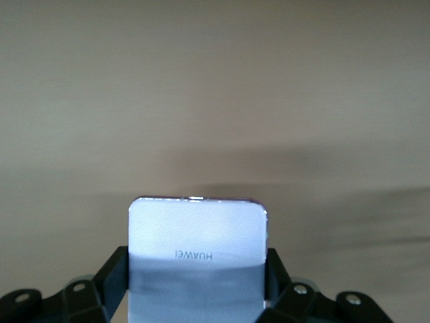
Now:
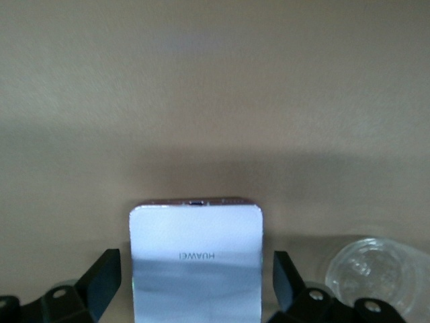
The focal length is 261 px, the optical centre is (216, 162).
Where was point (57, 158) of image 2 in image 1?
[260, 156]
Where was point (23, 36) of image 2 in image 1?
[231, 81]
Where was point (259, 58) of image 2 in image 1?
[382, 69]
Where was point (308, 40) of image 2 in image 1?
[413, 51]
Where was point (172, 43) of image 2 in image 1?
[325, 69]
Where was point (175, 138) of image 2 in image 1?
[334, 131]
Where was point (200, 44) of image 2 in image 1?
[343, 66]
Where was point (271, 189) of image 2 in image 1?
[401, 155]
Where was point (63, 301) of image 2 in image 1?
on the gripper
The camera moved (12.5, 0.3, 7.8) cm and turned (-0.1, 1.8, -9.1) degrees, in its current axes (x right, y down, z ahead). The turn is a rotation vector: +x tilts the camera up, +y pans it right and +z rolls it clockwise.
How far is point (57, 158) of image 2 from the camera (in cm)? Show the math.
Same point in image 1: (260, 156)
Lens distortion: small
Without the rotation = (260, 156) rotated by (0.1, -1.8, 9.1) degrees = (252, 162)
Shift in x = 252 − 57 = 195 px
Pixels from centre = 252 − 216 = 36 px
Depth = (focal length × move right − pixels from centre × move ahead) / shift = (261 × 12.5 − 36 × 7.8) / 195 = (3262.5 − 280.8) / 195 = 2981.7 / 195 = 15.3 cm
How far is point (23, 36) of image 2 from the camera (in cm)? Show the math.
Same point in image 1: (231, 81)
Lens distortion: small
Without the rotation = (231, 81) rotated by (0.1, -1.8, 9.1) degrees = (235, 83)
Shift in x = 235 − 23 = 212 px
Pixels from centre = 235 − 216 = 19 px
Depth = (focal length × move right − pixels from centre × move ahead) / shift = (261 × 12.5 − 19 × 7.8) / 212 = (3262.5 − 148.2) / 212 = 3114.3 / 212 = 14.7 cm
